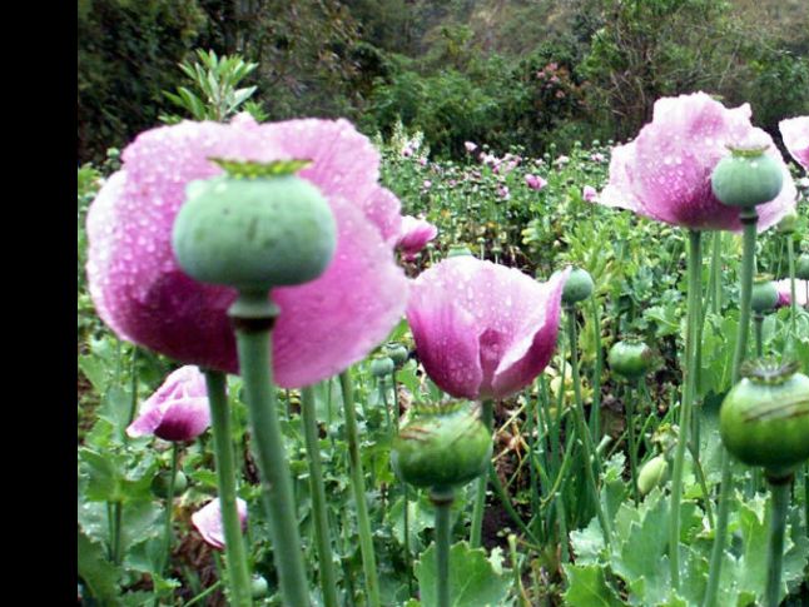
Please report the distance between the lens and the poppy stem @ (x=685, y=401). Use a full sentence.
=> The poppy stem @ (x=685, y=401) appears at a camera distance of 109.5 centimetres.
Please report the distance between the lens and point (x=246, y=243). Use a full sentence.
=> Point (x=246, y=243) appears at a camera distance of 67.0 centimetres.
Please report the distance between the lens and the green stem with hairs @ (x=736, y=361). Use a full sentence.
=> The green stem with hairs @ (x=736, y=361) appears at a camera distance of 98.2 centimetres.
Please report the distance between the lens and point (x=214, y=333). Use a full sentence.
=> Point (x=214, y=333) appears at a camera distance of 78.4 centimetres.
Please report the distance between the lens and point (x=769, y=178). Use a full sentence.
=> Point (x=769, y=178) appears at a camera distance of 97.1 centimetres.
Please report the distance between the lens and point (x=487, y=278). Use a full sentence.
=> Point (x=487, y=278) appears at a camera distance of 105.4 centimetres.
